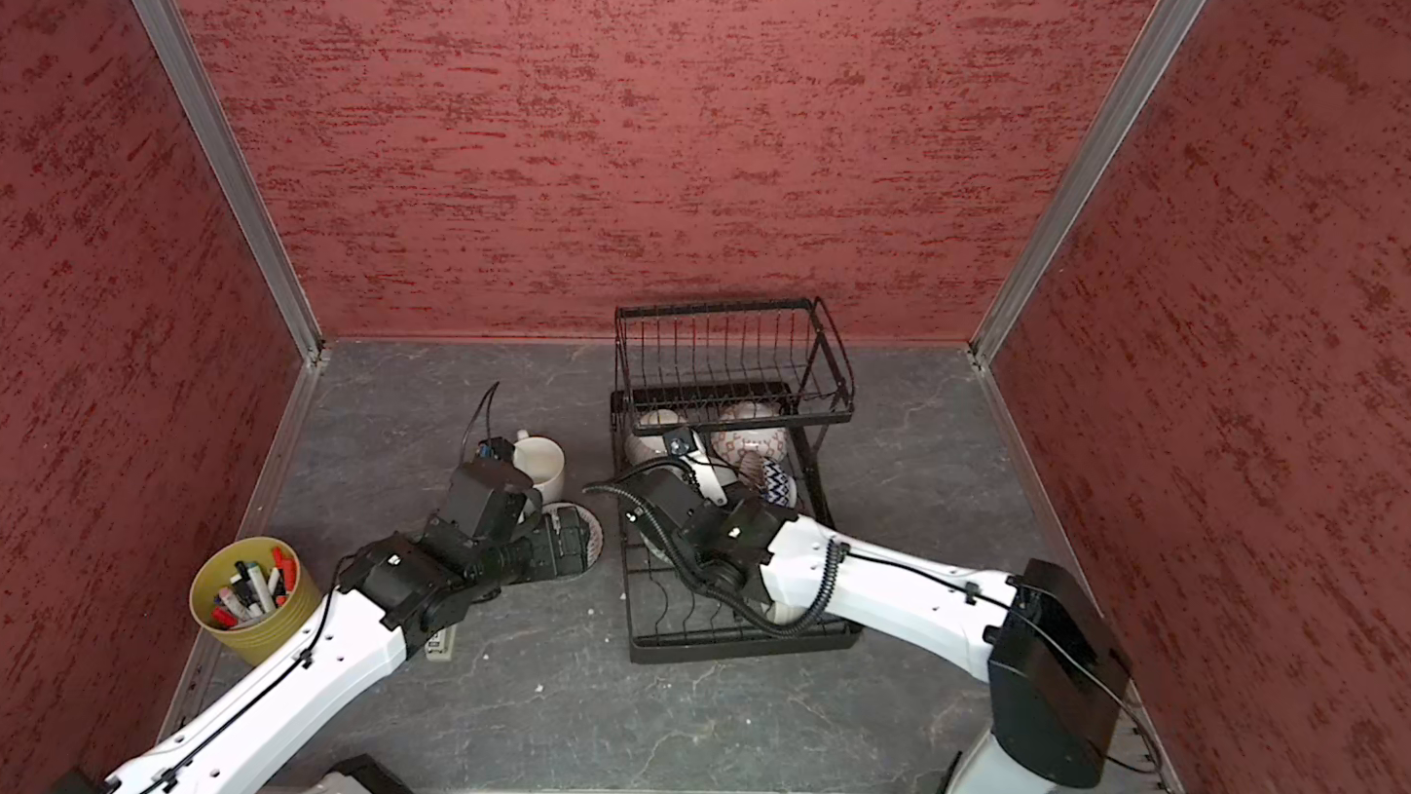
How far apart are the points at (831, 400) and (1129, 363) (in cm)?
40.7
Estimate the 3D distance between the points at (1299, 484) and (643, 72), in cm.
83.9
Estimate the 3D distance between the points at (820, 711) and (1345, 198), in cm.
73.5
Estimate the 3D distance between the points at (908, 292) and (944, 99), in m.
0.338
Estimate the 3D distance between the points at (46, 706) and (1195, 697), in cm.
124.3
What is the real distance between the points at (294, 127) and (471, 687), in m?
0.783
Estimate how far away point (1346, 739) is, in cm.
65.2
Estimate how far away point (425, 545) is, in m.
0.592
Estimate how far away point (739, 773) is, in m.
0.802
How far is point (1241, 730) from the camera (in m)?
0.761
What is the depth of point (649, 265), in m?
1.139
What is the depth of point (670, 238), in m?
1.095
